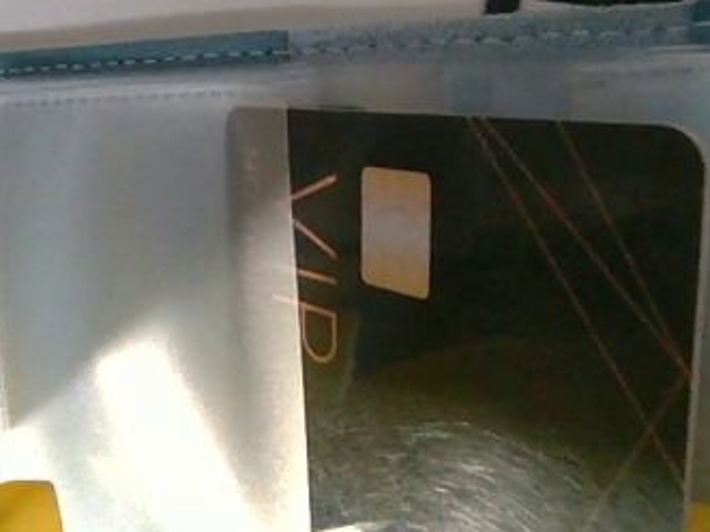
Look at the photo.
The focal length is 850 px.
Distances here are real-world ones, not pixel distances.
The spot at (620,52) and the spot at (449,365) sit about 4 centimetres from each other.
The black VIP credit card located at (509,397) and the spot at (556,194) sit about 2 centimetres from each other.
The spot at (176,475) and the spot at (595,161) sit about 7 centimetres from each other.
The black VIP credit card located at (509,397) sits 8 centimetres from the camera.
